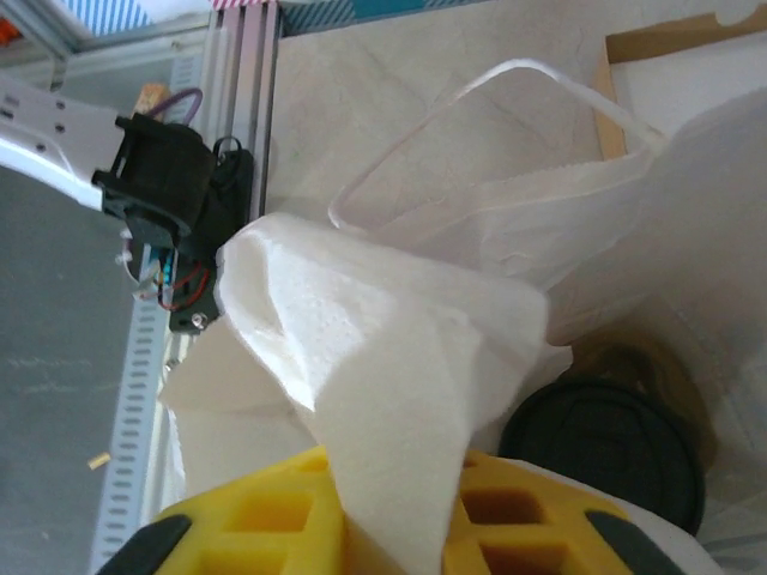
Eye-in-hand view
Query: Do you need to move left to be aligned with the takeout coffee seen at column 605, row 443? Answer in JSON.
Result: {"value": false}
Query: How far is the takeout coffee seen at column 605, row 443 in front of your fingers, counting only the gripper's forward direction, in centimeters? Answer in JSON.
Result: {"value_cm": 9.3}
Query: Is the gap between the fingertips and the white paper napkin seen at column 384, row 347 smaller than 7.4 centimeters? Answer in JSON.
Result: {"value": true}
